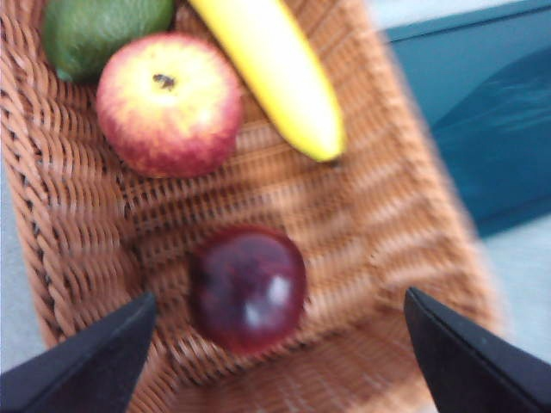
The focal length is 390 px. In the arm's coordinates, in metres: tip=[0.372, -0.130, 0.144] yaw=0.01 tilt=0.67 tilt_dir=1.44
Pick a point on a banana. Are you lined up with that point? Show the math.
Banana: pixel (271, 73)
Going straight down, the gripper lands at: (272, 309)
Offset right in the image ≈ 0.000 m
Offset up in the image ≈ 0.126 m
Image right, in the arm's axes = (cos(yaw), sin(yaw)) = (cos(0.01), sin(0.01)) = (1.000, 0.010)
Image up, in the arm's axes = (-sin(yaw), cos(yaw)) = (-0.010, 1.000)
Move = offset right · image right + offset up · image up = 0.000 · (1.000, 0.010) + 0.126 · (-0.010, 1.000) = (-0.001, 0.126) m
New position = tip + move = (0.372, -0.130) + (-0.001, 0.126) = (0.371, -0.004) m
Length of the move = √((-0.001)² + 0.126²) = 0.126 m
Lined up (within 0.02 m)? 0.126 ≥ 0.02, so no
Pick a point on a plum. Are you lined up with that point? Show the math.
Plum: pixel (248, 288)
Going straight down, the gripper lands at: (272, 309)
Offset right in the image ≈ -0.010 m
Offset up in the image ≈ 0.008 m
Image right, in the arm's axes = (cos(yaw), sin(yaw)) = (cos(0.01), sin(0.01)) = (1.000, 0.010)
Image up, in the arm's axes = (-sin(yaw), cos(yaw)) = (-0.010, 1.000)
Move = offset right · image right + offset up · image up = -0.010 · (1.000, 0.010) + 0.008 · (-0.010, 1.000) = (-0.010, 0.008) m
New position = tip + move = (0.372, -0.130) + (-0.010, 0.008) = (0.362, -0.122) m
Length of the move = √((-0.010)² + 0.008²) = 0.013 m
Lined up (within 0.02 m)? 0.013 < 0.02, so yes
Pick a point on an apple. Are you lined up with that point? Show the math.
Apple: pixel (168, 103)
Going straight down, the gripper lands at: (272, 309)
Offset right in the image ≈ -0.047 m
Offset up in the image ≈ 0.087 m
Image right, in the arm's axes = (cos(yaw), sin(yaw)) = (cos(0.01), sin(0.01)) = (1.000, 0.010)
Image up, in the arm's axes = (-sin(yaw), cos(yaw)) = (-0.010, 1.000)
Move = offset right · image right + offset up · image up = -0.047 · (1.000, 0.010) + 0.087 · (-0.010, 1.000) = (-0.048, 0.087) m
New position = tip + move = (0.372, -0.130) + (-0.048, 0.087) = (0.324, -0.043) m
Length of the move = √((-0.048)² + 0.087²) = 0.099 m
Lined up (within 0.02 m)? 0.099 ≥ 0.02, so no
